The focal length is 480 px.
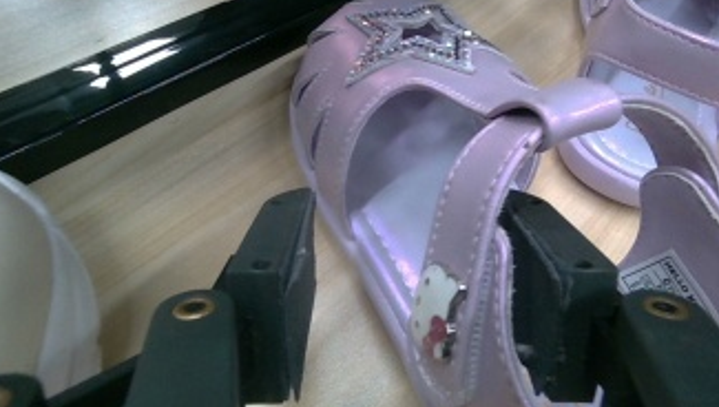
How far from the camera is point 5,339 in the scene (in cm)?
8.9

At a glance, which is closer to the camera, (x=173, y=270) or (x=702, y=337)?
(x=702, y=337)

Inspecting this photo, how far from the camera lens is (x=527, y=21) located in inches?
8.76

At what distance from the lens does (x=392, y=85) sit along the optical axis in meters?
0.107

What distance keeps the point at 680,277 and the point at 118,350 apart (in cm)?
13.8

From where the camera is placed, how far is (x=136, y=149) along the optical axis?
0.525 ft

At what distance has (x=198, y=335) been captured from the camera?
0.063 m

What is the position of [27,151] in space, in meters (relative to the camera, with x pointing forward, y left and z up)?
(0.142, 0.099, 0.016)

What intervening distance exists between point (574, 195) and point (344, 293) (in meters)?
0.089

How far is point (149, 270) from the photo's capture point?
13.8 centimetres

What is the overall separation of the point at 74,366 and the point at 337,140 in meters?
0.078

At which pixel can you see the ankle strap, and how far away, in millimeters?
(490,169), 76 millimeters

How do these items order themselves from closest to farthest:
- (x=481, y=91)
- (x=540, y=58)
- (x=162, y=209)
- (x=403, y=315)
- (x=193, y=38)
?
(x=481, y=91) → (x=403, y=315) → (x=162, y=209) → (x=193, y=38) → (x=540, y=58)

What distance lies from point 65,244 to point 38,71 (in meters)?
0.099

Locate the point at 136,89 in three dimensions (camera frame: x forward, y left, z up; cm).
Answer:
(15.8, 7.4, 3.8)

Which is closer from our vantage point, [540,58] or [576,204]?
[576,204]

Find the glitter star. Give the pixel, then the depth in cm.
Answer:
(414, 38), 12.6 cm

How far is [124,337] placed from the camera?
127 millimetres

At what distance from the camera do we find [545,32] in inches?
8.62
